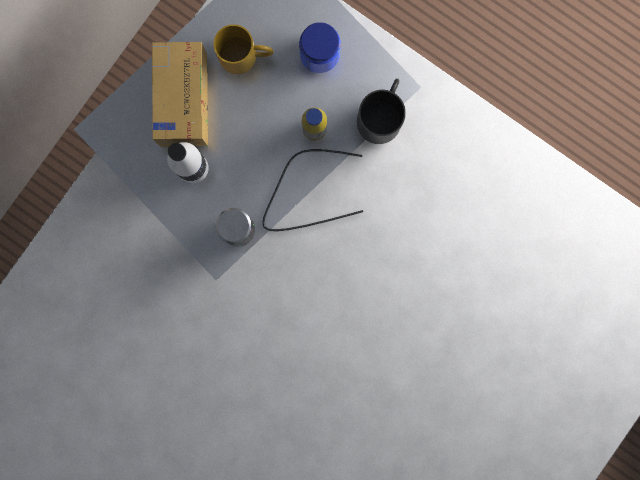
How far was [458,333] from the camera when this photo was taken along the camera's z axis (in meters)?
1.94

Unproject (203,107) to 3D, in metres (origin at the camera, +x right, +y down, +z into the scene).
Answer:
(-0.220, -0.250, 1.893)

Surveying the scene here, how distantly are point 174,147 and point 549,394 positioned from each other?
2.814 ft

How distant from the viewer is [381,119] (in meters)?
1.96

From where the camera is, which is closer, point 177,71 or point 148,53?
point 177,71

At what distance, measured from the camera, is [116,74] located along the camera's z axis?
107.51 inches

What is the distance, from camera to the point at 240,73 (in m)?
1.97

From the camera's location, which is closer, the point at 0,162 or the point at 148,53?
the point at 0,162

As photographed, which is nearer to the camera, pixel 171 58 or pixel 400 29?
pixel 171 58

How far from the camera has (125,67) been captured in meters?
2.73

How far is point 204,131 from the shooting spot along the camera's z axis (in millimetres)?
1904

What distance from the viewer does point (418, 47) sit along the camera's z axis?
8.974 ft

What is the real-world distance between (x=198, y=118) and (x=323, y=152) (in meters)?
0.26

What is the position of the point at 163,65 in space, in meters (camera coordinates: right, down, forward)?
(-0.293, -0.326, 1.874)

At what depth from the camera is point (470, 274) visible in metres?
1.95

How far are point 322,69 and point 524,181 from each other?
450 millimetres

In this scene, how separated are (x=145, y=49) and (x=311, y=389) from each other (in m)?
1.23
